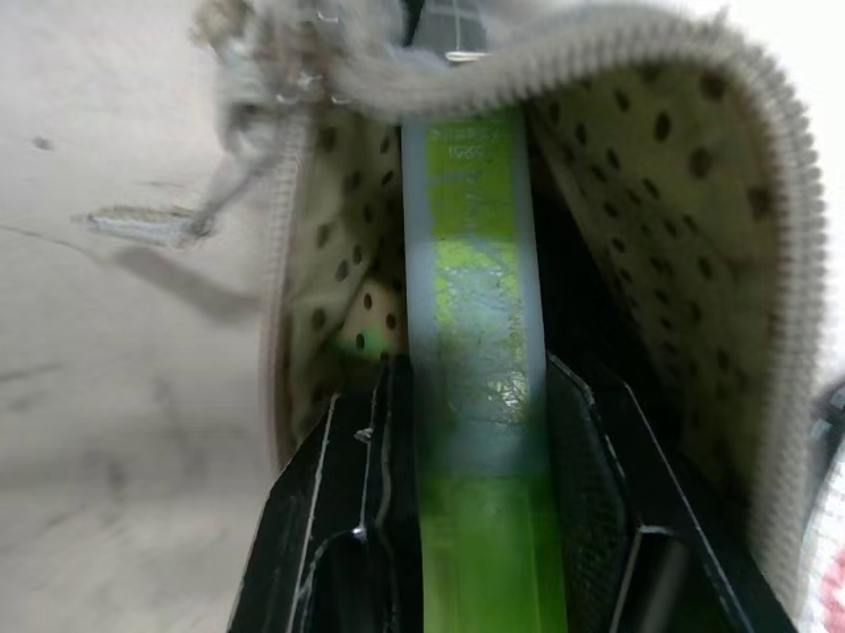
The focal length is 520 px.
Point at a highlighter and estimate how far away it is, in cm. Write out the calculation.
Location: (477, 396)
Opposite edges: (413, 376), (544, 370)
Apparent span = sqrt((544 - 413)^2 + (376 - 370)^2) = 131 px
Real span ≈ 2.1 cm
Distance from the camera = focal length * real span / apparent span = 520 * 2.1 / 131 = 8.3 cm
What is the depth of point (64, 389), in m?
0.117
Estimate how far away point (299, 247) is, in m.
0.086
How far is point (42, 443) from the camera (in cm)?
11.5
